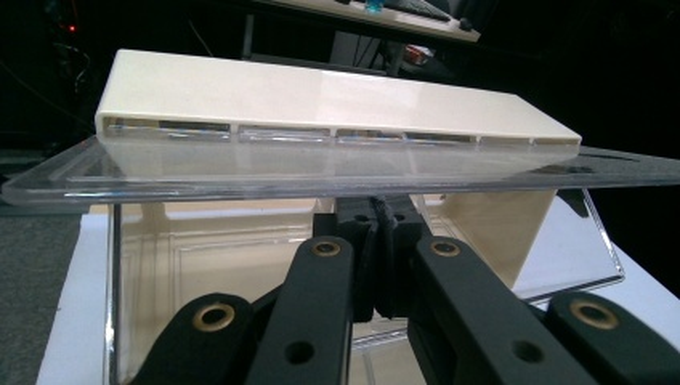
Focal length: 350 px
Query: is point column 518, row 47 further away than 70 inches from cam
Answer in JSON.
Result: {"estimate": false}
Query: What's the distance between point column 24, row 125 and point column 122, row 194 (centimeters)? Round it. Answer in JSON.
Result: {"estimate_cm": 149}
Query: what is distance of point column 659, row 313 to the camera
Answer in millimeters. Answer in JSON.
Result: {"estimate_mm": 507}
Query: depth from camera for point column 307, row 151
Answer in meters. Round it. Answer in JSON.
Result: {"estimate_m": 0.12}
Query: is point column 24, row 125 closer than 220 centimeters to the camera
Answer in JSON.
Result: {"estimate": true}
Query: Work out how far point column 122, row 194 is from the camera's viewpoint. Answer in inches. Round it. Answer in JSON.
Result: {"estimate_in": 3}
